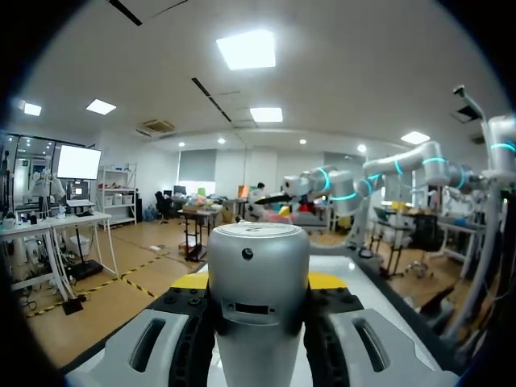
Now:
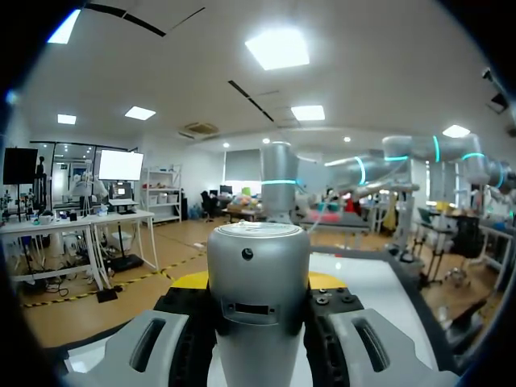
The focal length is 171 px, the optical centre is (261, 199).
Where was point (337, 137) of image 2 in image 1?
[293, 139]
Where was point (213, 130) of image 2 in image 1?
[169, 128]
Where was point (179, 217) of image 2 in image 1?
[134, 219]
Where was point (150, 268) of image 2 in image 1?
[110, 274]
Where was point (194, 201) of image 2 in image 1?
[149, 202]
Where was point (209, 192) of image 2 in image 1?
[163, 192]
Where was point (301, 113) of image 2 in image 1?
[259, 114]
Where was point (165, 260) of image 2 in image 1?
[124, 264]
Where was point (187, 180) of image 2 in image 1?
[142, 180]
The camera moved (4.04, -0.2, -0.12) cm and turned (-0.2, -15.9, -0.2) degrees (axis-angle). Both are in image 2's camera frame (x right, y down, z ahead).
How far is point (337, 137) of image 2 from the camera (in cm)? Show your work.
Same point in image 1: (293, 139)
Lens distortion: too large to triangulate
Depth: about 401.4 cm
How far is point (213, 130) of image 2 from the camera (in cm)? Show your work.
Same point in image 1: (169, 128)
Lens distortion: too large to triangulate
Depth: about 423.1 cm
